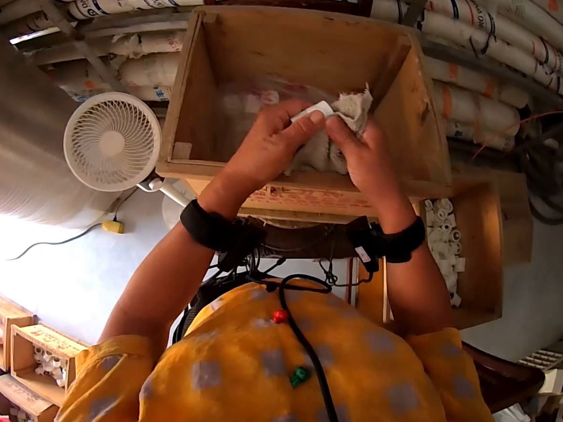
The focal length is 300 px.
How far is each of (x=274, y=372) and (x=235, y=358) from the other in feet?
0.12

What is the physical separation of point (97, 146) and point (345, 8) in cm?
65.9

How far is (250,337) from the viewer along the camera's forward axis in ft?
0.84

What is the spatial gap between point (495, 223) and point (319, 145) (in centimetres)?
73.6

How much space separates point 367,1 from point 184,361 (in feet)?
2.49

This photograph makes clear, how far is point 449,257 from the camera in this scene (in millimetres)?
841

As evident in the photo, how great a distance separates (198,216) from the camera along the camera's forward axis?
299 mm

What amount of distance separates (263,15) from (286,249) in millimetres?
623

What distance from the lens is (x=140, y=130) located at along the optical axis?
0.58 meters

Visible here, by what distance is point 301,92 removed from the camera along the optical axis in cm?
57.5

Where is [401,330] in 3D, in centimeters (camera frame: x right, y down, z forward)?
(16.0, 15.4, 34.2)

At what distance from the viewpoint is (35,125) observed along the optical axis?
2.118 feet

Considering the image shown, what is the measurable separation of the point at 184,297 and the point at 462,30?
961 mm

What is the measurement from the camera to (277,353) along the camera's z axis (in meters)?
0.24

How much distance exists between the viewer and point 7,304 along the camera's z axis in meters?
1.06

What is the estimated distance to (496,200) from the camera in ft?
2.36

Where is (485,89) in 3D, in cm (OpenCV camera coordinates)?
(102.6, -55.3, 110.6)

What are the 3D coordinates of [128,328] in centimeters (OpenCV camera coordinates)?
(-15.7, 12.9, 26.6)

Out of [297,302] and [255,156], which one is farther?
[297,302]
